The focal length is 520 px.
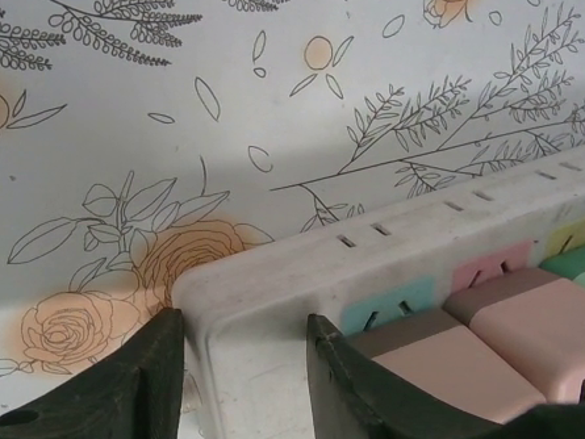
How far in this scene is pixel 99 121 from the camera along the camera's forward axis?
12.9cm

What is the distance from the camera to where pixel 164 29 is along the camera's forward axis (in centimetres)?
12.9

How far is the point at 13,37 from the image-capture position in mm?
113

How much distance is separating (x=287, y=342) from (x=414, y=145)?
82mm

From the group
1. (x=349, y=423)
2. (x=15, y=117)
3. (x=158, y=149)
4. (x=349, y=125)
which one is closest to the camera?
(x=349, y=423)

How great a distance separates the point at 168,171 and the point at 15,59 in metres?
0.047

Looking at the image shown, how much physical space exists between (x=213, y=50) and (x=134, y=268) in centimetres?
6.6

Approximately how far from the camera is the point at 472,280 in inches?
6.86

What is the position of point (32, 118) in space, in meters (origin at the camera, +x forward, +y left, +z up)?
(0.121, 0.063, 0.025)

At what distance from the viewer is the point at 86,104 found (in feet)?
0.413

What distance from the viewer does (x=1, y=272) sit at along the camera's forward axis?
0.430ft

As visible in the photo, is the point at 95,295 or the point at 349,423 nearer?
the point at 349,423

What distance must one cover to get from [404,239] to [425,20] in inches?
2.63

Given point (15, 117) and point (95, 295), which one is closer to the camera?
point (15, 117)

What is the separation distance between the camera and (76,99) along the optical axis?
0.408ft

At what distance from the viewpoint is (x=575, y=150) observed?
213 mm

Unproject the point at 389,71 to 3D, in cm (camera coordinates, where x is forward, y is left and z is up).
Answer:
(16.6, -3.0, 4.5)
